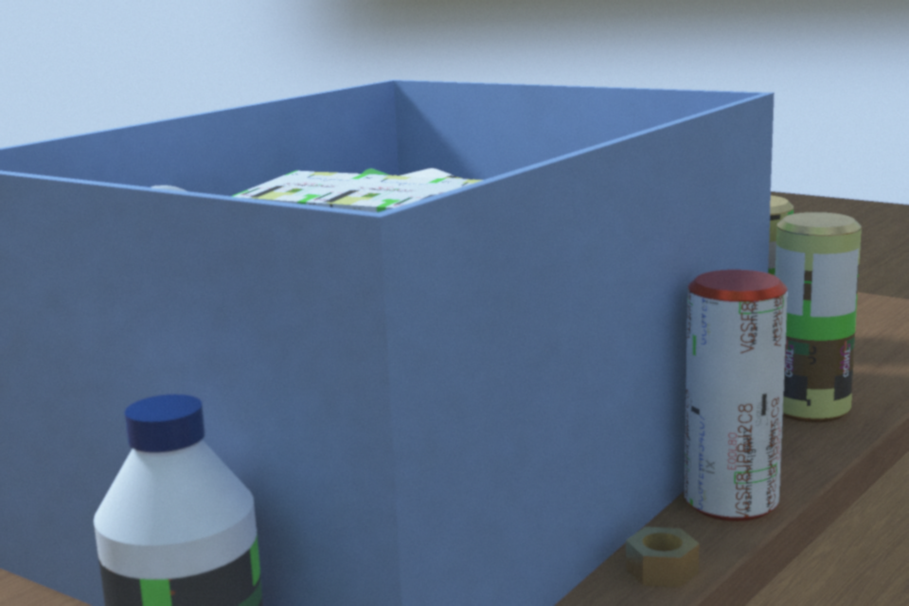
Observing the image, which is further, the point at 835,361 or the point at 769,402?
the point at 835,361

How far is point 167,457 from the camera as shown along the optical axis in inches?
18.65

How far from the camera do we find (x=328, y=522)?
19.87 inches

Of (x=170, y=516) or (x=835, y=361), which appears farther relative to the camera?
(x=835, y=361)

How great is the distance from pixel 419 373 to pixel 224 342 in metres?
0.09

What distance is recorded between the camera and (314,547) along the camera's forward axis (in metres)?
0.51

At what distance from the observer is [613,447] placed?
0.64 metres

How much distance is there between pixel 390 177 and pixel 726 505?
10.56 inches

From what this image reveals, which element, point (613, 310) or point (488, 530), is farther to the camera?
point (613, 310)

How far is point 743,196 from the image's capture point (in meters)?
0.74

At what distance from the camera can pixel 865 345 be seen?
967mm

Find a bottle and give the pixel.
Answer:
[176, 516]

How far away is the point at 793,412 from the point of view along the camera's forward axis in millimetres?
817

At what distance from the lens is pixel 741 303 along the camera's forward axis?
2.111 feet

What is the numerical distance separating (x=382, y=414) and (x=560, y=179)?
14.9 cm

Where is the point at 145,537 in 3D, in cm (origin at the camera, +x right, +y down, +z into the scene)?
(-11.8, 8.9, 46.5)

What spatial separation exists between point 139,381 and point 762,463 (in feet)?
1.11

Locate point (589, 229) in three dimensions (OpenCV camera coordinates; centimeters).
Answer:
(6.4, -3.5, 58.3)
